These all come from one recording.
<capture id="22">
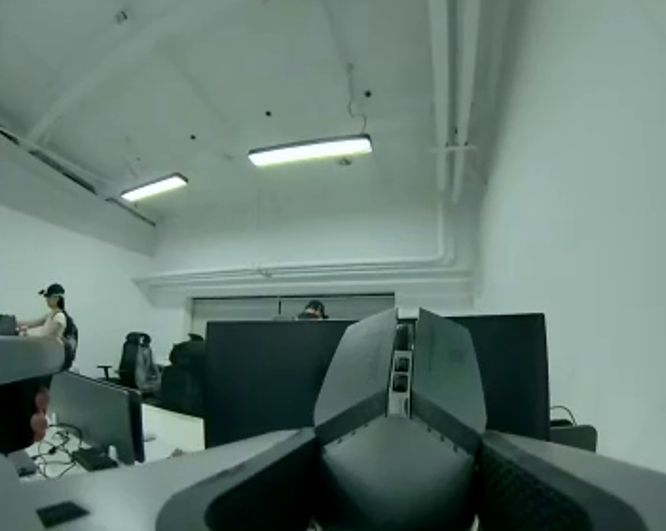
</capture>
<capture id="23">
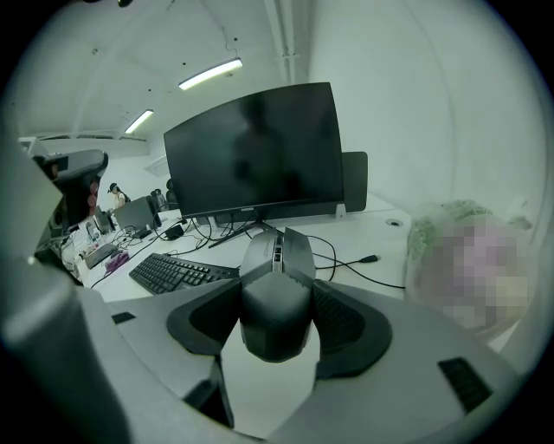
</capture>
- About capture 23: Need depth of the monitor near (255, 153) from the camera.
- approximately 0.36 m
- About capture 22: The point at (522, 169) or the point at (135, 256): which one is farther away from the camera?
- the point at (135, 256)
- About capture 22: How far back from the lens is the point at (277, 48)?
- approximately 2.25 m
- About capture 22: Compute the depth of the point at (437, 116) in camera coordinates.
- approximately 2.04 m
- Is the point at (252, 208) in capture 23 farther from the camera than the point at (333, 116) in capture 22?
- no
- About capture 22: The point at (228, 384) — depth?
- approximately 0.51 m
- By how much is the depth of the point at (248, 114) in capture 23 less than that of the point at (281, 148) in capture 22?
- 2.36 m
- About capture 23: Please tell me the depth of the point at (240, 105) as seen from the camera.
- approximately 0.31 m
